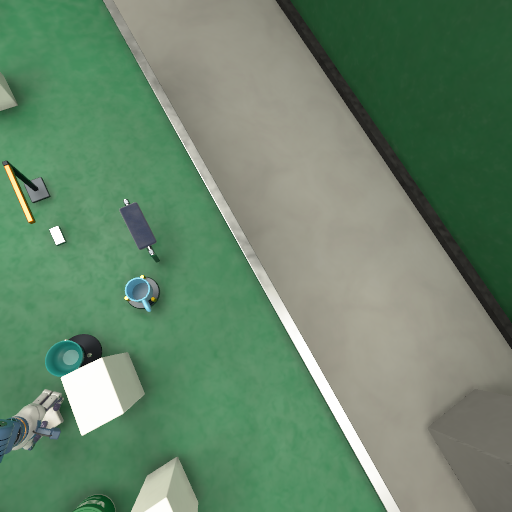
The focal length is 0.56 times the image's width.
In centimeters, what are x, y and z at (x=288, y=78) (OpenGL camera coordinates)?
(24.5, 133.7, -225.1)

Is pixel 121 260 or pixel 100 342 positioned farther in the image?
pixel 121 260

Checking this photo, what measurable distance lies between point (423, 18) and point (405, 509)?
2.649 metres

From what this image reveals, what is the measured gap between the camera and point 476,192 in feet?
5.799

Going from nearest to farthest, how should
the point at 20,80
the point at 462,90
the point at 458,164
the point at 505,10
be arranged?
the point at 20,80, the point at 505,10, the point at 462,90, the point at 458,164

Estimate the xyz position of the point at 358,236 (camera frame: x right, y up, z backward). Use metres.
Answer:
(0.686, 0.131, -2.001)

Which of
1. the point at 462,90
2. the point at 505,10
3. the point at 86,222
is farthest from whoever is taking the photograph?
the point at 462,90

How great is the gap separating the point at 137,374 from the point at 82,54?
45.33 inches

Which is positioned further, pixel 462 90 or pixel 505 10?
pixel 462 90

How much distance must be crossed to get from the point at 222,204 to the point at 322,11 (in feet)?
6.722

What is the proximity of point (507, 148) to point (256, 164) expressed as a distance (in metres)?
1.377

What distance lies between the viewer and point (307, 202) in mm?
2009

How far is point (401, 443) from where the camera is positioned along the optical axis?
170.7 centimetres

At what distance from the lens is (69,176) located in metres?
0.980

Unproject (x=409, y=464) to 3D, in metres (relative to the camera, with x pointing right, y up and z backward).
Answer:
(0.865, -1.176, -1.685)

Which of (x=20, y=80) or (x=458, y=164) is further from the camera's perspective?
(x=458, y=164)

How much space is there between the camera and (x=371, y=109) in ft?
7.113

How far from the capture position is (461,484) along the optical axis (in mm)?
1685

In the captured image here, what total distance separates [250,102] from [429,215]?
148.9 centimetres

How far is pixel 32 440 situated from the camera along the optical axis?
0.695 meters

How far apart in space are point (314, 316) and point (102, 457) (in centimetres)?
128.7

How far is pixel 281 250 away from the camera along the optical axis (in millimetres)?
1896

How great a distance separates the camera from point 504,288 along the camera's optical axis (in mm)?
1885
